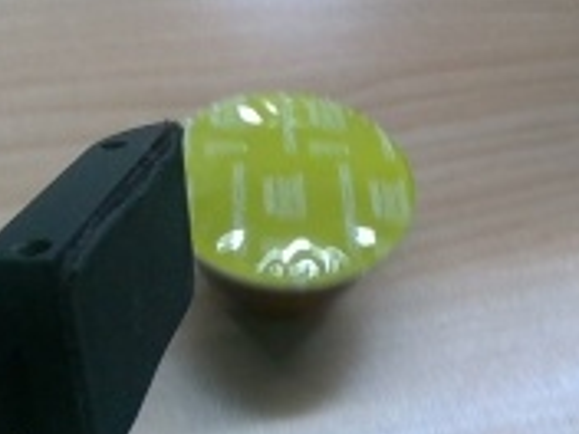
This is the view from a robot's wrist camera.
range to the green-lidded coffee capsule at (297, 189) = 6in.
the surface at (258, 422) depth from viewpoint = 6in.
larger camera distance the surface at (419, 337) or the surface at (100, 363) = The surface at (419, 337).
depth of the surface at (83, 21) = 9in.
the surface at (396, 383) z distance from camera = 6in.
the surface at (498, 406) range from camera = 6in.
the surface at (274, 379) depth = 6in.
